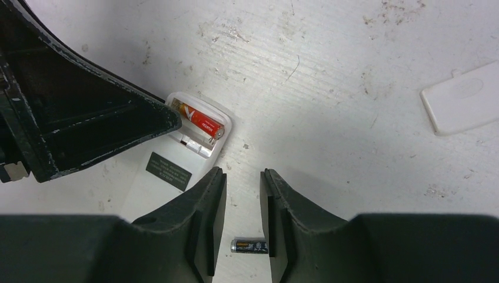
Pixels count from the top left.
How far ahead of your fingertips is the flat white cover seen at (462, 106), counting only the way the gripper faces?
Answer:
The forward offset of the flat white cover seen at (462, 106) from the gripper's fingertips along the gripper's pointing direction is 4.0 centimeters.
distance from fingertips to the dark battery seen at (247, 246)?
Answer:
The gap between the jaw tips and the dark battery seen at (247, 246) is about 8.6 centimeters.
sideways offset the flat white cover seen at (462, 106) vs gripper
Answer:
The lateral move that lines the hand up with the flat white cover seen at (462, 106) is 14.3 centimeters to the right.
